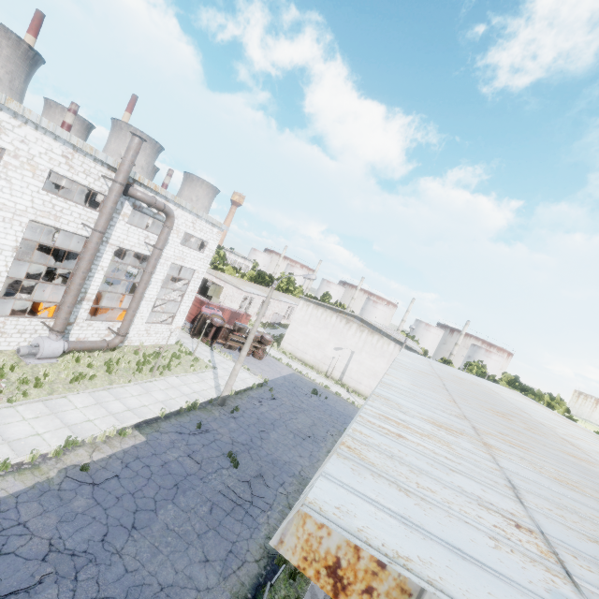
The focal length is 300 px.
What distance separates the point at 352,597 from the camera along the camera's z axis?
1.52 m

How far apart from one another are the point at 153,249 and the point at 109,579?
16.5 meters

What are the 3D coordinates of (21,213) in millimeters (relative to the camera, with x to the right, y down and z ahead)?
(-12827, -3945, 13797)

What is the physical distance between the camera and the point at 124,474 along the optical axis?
1148cm

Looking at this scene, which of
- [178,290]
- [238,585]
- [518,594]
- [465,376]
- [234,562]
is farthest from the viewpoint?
[178,290]

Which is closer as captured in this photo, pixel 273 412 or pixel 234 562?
pixel 234 562

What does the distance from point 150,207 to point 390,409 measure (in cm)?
1858

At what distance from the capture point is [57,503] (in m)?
9.43

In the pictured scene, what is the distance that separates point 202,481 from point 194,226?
17.3 m

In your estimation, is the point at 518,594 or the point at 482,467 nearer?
the point at 518,594

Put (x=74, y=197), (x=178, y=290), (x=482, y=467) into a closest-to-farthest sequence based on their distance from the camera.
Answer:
(x=482, y=467) → (x=178, y=290) → (x=74, y=197)

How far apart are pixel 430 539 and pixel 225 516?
41.6ft

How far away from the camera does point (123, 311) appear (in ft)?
78.2

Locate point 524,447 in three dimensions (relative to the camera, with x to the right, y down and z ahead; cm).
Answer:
(365, 241, 486)

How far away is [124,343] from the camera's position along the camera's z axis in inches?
861

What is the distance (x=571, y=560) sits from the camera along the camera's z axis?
6.87 feet

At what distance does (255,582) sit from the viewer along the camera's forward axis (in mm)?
9758

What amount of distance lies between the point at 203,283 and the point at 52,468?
155 ft

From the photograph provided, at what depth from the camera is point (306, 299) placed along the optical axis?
41.1 m

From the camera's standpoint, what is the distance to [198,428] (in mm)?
16266

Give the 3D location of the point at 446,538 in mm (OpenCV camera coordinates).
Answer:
(909, 1474, 1847)

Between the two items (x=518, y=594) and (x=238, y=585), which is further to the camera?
(x=238, y=585)

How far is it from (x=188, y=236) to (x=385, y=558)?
82727 millimetres
